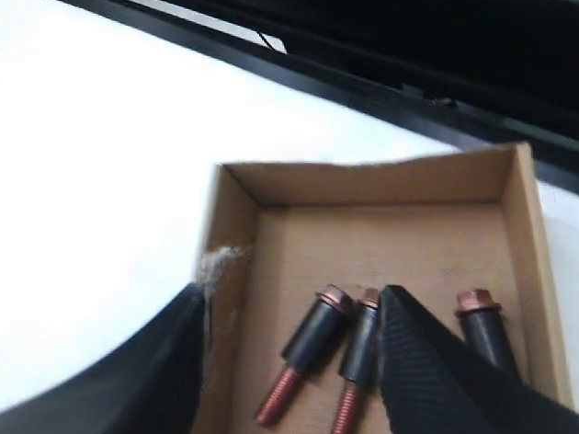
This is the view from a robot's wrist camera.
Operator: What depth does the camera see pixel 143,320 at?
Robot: I'd estimate 26.7 cm.
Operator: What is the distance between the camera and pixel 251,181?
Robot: 24.2 cm, roughly.
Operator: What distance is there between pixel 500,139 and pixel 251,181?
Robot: It's about 13.8 cm.
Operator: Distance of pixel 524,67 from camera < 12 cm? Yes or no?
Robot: no
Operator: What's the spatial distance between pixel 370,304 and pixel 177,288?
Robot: About 11.6 cm apart.
